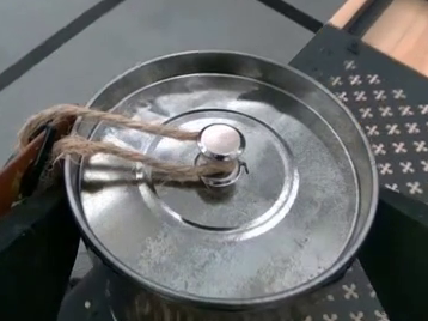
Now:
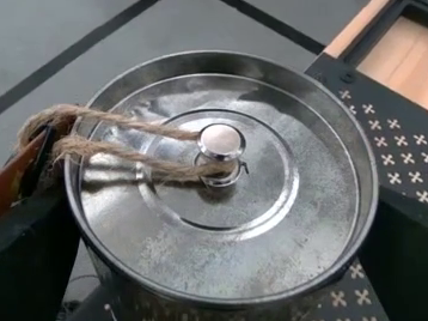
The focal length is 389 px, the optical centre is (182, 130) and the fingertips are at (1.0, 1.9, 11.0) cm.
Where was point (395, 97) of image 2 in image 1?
[399, 67]
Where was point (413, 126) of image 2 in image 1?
[417, 96]
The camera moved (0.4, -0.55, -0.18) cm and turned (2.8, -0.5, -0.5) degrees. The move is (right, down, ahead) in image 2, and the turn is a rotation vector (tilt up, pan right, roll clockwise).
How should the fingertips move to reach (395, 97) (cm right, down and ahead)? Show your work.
Same point in image 1: (399, 67)
Lens distortion: small
Corrected for the turn = (399, 67) rotated by (-2.8, 0.5, 0.5) degrees = (402, 88)
Shift in y = 88 − 97 = -9 px, too small to triangulate
Depth by eye ≈ 23.4 cm
Right of the camera = (x − centre x) × depth / focal length = (395 − 182) × 23.4 / 389 = 12.8 cm
Down from the camera = (y − centre y) × depth / focal length = (97 − 130) × 23.4 / 389 = -2.0 cm
Offset = (right, down, depth) − fingertips = (12.8, -2.0, 23.4) − (1.0, 1.9, 11.0) = (11.8, -3.9, 12.4) cm
Would closing now pinch that exact spot? no
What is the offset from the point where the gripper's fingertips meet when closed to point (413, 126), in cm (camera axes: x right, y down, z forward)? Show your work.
Same point in image 1: (417, 96)
Lens distortion: small
Corrected for the turn = (417, 96) rotated by (-2.8, 0.5, 0.5) degrees = (421, 117)
Shift in y = 117 − 126 = -9 px, too small to triangulate
Depth by eye ≈ 22.3 cm
Right of the camera ≈ 13.4 cm
Down from the camera ≈ -0.3 cm
Offset = (right, down, depth) − fingertips = (13.4, -0.3, 22.3) − (1.0, 1.9, 11.0) = (12.4, -2.2, 11.3) cm
Would closing now pinch that exact spot? no
